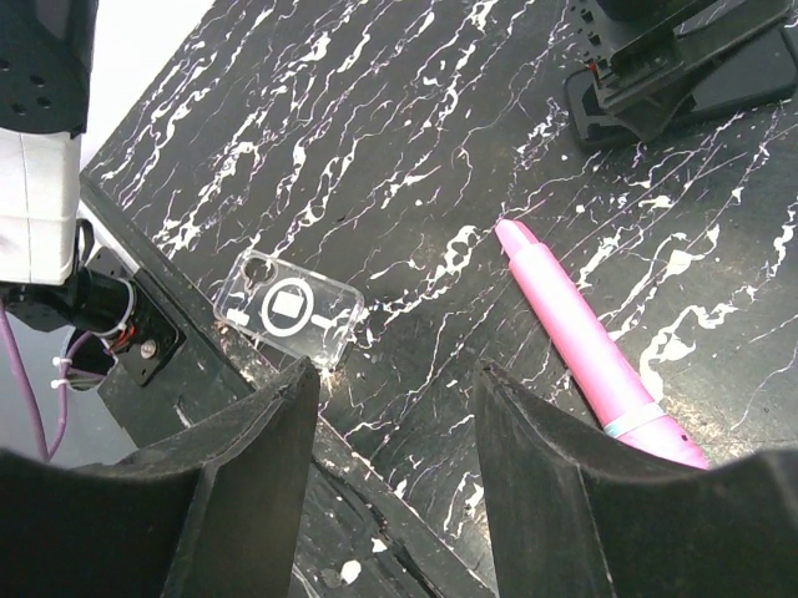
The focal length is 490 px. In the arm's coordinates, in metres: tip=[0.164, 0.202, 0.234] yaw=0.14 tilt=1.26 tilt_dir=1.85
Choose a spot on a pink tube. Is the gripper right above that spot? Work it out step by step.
Pink tube: pixel (630, 416)
Going straight down, the gripper lands at: (522, 438)
Gap right in the picture ≈ 0.070 m
Gap up in the picture ≈ 0.006 m
Picture right, in the arm's axes = (cos(yaw), sin(yaw)) = (cos(0.14), sin(0.14)) = (0.990, 0.140)
Picture up, in the arm's axes = (-sin(yaw), cos(yaw)) = (-0.140, 0.990)
Move = gap right · picture right + gap up · picture up = 0.070 · (0.990, 0.140) + 0.006 · (-0.140, 0.990) = (0.068, 0.016) m
Target = tip + move = (0.164, 0.202) + (0.068, 0.016) = (0.232, 0.218) m
Length of the move = √(0.068² + 0.016²) = 0.070 m
Lined up (within 0.02 m)? 0.070 ≥ 0.02, so no
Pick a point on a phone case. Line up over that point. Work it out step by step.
Phone case: pixel (272, 299)
Going straight down, the gripper lands at: (522, 438)
Gap right in the picture ≈ -0.221 m
Gap up in the picture ≈ 0.135 m
Picture right, in the arm's axes = (cos(yaw), sin(yaw)) = (cos(0.14), sin(0.14)) = (0.990, 0.140)
Picture up, in the arm's axes = (-sin(yaw), cos(yaw)) = (-0.140, 0.990)
Move = gap right · picture right + gap up · picture up = -0.221 · (0.990, 0.140) + 0.135 · (-0.140, 0.990) = (-0.238, 0.103) m
Target = tip + move = (0.164, 0.202) + (-0.238, 0.103) = (-0.074, 0.305) m
Length of the move = √((-0.238)² + 0.103²) = 0.259 m
Lined up before moving (within 0.02 m)? 0.259 ≥ 0.02, so no
